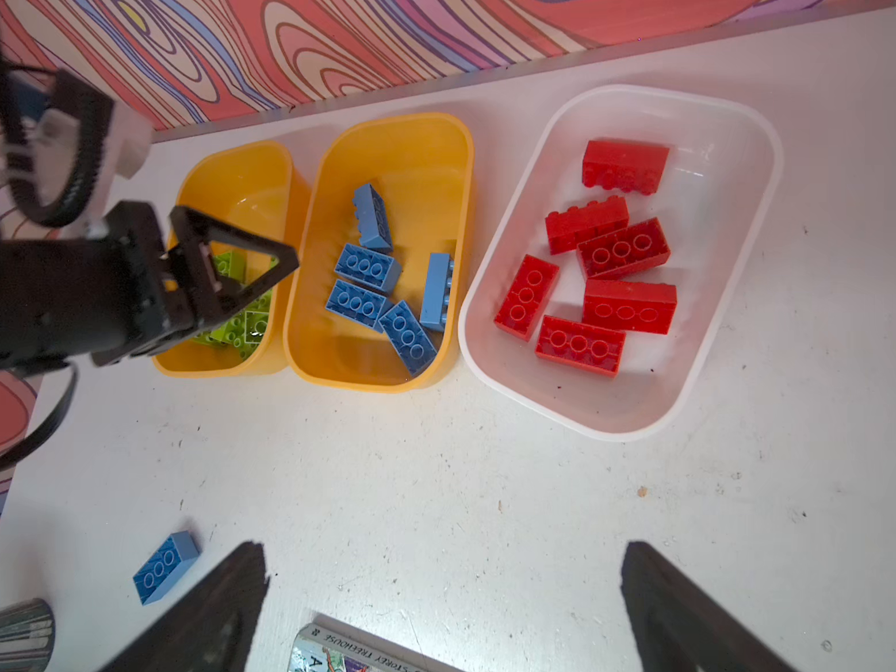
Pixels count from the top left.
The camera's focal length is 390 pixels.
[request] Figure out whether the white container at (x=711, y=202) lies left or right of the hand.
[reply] Should be right.
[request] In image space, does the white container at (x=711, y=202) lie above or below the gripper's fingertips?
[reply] In the picture, the white container at (x=711, y=202) is above the gripper's fingertips.
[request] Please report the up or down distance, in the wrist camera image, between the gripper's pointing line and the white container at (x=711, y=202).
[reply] It's 1.6 inches up.
